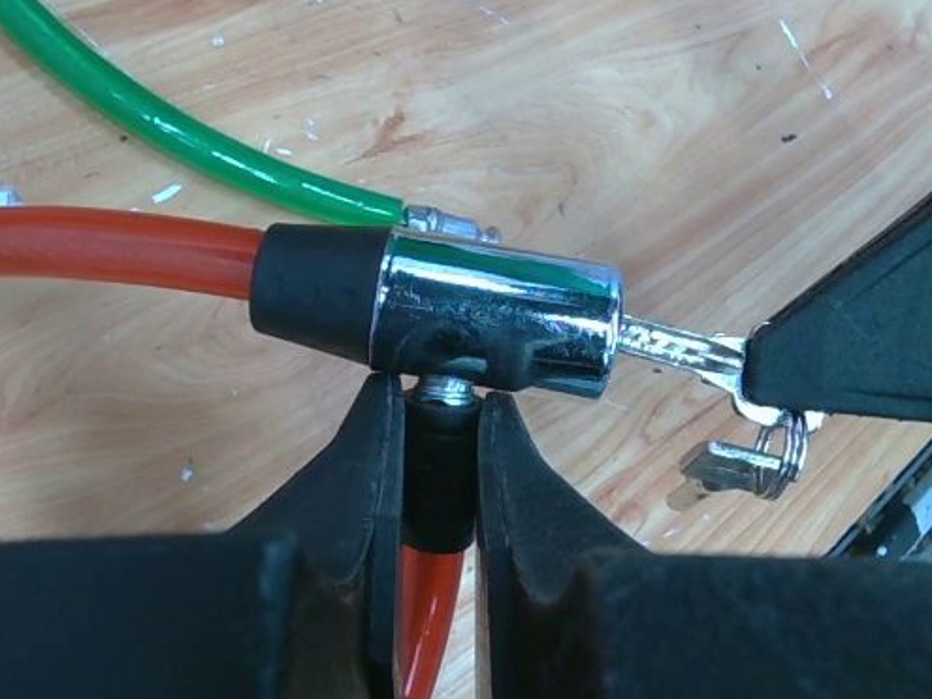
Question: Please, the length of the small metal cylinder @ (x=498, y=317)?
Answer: 4 cm.

